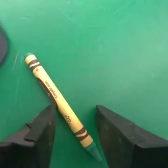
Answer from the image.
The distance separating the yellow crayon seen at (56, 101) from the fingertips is 0.016 metres.
